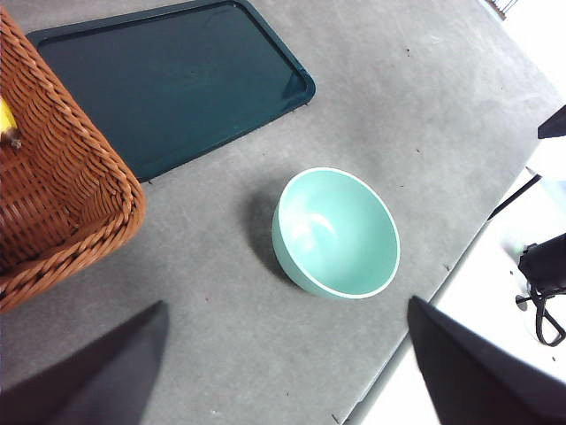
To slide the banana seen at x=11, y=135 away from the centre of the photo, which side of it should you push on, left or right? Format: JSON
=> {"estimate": "right"}
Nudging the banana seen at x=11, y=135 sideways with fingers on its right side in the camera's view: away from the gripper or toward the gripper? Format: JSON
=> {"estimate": "away from the gripper"}
